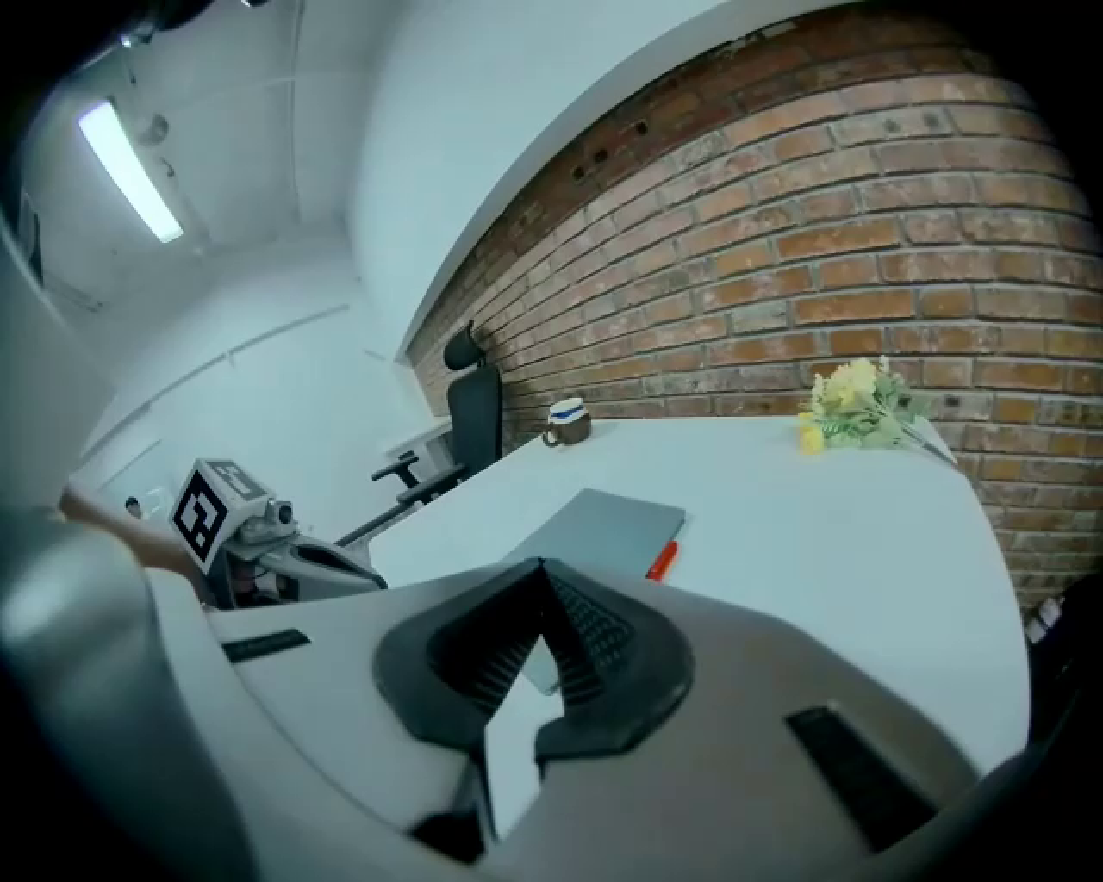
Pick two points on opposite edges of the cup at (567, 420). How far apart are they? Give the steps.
Physical size ≈ 9.4 cm
Edge pixels: (567, 400), (567, 443)
Size in pixels = 443 − 400 = 43 px
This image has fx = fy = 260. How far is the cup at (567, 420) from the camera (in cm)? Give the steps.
Distance = focal length × physical size / size in pixels = 260 × 9.4 / 43 = 56.8 cm
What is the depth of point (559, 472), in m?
0.476
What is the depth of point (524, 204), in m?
0.646
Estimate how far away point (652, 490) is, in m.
0.330
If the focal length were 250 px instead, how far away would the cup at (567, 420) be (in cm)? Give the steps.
Distance = focal length × physical size / size in pixels = 250 × 9.4 / 43 = 54.7 cm
